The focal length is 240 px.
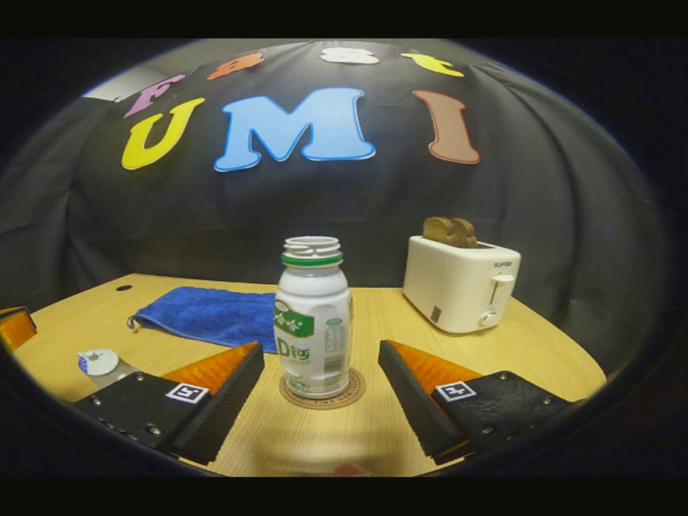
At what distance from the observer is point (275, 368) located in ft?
0.739

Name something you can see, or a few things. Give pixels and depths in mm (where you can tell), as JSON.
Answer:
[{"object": "blue towel", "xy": [210, 315], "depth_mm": 289}, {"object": "water bottle", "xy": [314, 322]}, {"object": "round coaster", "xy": [323, 397], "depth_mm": 180}, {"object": "white toaster", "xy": [461, 284], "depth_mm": 273}, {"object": "wooden table", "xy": [520, 358]}]

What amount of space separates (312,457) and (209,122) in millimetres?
714

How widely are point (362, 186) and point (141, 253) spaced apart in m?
0.686

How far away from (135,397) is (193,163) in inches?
23.81

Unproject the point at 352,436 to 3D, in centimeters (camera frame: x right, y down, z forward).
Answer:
(1.6, 16.2, 13.9)

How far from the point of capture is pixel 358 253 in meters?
0.510

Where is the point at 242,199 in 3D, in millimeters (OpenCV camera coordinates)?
(-221, -156, 484)

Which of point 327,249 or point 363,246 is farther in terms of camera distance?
point 363,246

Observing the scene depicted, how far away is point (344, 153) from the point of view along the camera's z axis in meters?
0.452

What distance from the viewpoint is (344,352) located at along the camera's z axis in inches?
6.81

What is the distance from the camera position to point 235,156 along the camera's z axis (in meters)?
0.454

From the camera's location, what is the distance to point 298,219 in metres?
0.495

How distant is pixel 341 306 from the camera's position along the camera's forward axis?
158mm

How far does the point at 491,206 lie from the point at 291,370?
0.544 metres

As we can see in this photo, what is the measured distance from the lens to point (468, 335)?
0.953 ft

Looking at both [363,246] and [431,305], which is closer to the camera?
[431,305]

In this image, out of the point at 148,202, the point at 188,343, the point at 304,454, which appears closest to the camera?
the point at 304,454
